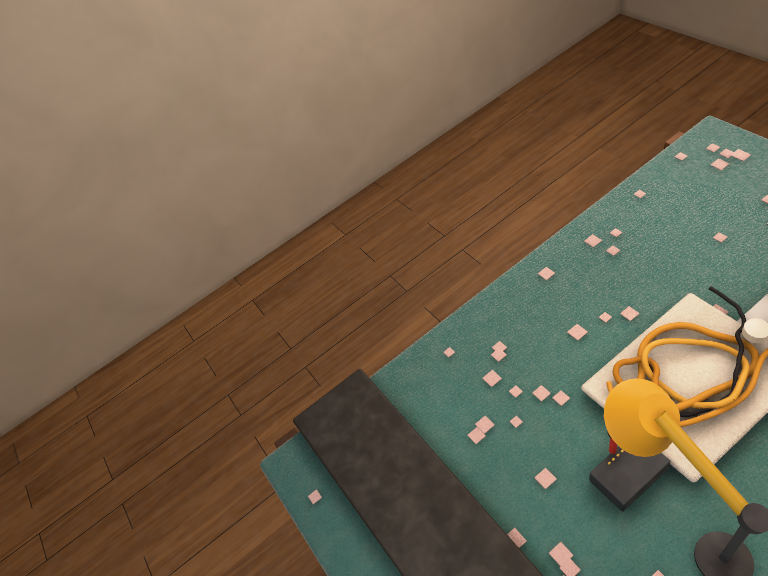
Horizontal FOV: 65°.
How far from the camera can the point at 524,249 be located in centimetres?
273.4

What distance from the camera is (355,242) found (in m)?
3.015

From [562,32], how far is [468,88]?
712 mm

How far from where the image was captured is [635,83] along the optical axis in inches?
128.13

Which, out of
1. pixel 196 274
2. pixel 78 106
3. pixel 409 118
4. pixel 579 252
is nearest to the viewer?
pixel 579 252

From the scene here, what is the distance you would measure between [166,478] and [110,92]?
1512 mm

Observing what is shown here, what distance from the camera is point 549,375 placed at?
1.470m

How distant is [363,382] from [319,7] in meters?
1.737

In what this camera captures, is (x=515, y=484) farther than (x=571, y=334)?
No

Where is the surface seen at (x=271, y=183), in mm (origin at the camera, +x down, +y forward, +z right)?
(-498, 2883, -536)

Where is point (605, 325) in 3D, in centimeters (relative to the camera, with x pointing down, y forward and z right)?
(9.4, 151.7, 55.5)

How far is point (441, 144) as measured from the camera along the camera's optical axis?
3324 mm

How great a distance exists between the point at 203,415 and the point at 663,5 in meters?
3.278

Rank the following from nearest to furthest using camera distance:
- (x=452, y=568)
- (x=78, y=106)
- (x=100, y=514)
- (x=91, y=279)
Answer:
(x=452, y=568) < (x=78, y=106) < (x=100, y=514) < (x=91, y=279)

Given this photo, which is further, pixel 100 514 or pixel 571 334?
pixel 100 514

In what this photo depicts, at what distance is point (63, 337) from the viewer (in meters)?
2.689

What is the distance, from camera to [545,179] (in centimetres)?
297.3

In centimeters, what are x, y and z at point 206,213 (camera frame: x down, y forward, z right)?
(-34.0, 276.5, -81.1)

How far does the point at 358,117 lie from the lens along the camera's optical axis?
2968mm

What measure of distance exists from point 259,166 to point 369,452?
68.80 inches

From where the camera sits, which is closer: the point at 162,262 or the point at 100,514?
the point at 100,514

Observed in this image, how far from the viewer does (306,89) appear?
271.2 cm

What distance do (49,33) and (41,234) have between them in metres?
0.767
